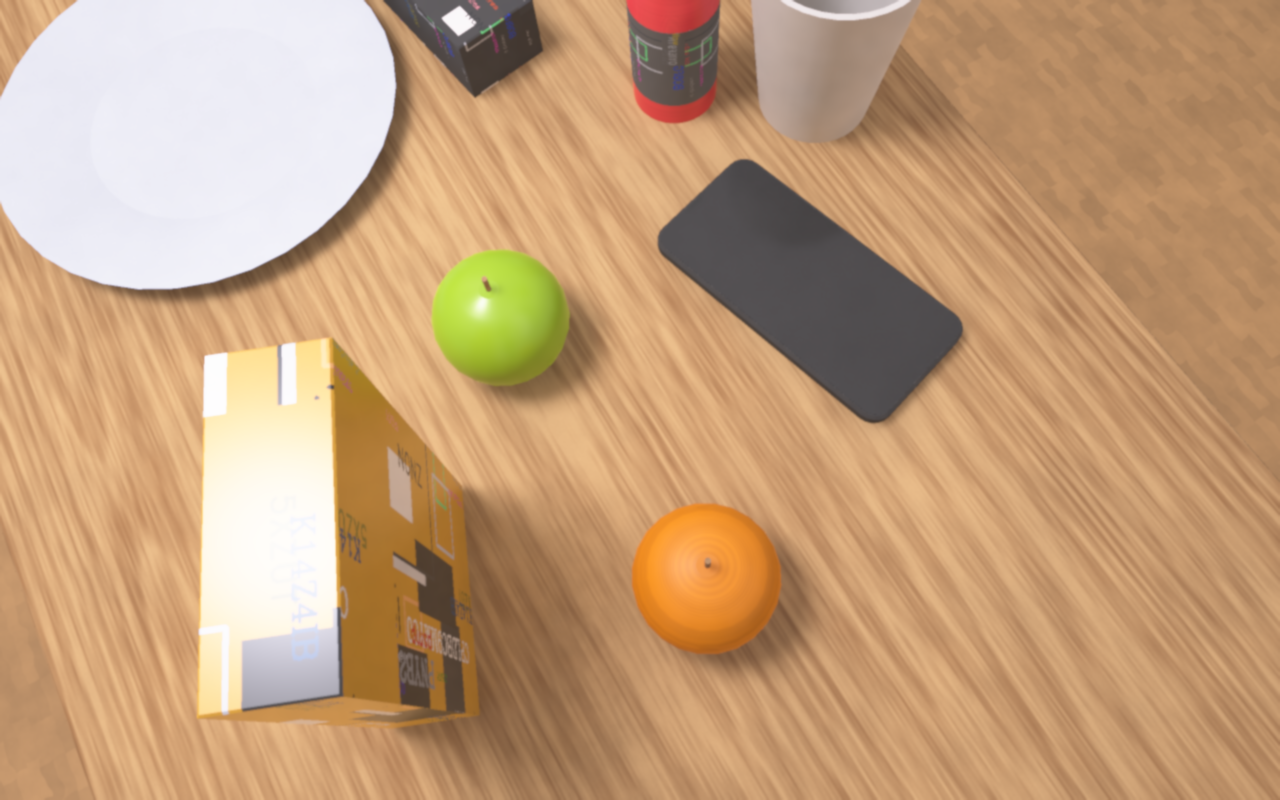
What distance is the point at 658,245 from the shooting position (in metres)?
0.477

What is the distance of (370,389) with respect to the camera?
314mm

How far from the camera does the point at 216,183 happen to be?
50.4 cm

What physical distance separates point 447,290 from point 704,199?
0.144m

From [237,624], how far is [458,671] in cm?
14.1

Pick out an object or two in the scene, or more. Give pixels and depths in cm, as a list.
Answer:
- phone (810, 289): 46.2 cm

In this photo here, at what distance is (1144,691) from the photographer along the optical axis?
1.310 ft

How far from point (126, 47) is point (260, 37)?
2.99 inches

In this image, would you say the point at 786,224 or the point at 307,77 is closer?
the point at 786,224

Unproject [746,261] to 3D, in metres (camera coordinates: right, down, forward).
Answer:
(0.053, -0.069, 0.469)

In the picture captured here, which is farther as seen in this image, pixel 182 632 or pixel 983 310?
pixel 983 310

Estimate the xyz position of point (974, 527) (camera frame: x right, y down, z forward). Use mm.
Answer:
(152, 58, 426)

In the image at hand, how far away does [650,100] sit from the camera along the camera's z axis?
496 millimetres

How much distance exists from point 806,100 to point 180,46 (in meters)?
0.356

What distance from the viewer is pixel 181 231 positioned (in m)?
0.491

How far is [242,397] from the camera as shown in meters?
0.275

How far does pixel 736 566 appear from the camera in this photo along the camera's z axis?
370mm

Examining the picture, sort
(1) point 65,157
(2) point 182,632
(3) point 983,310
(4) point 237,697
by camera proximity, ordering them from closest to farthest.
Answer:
(4) point 237,697
(2) point 182,632
(3) point 983,310
(1) point 65,157
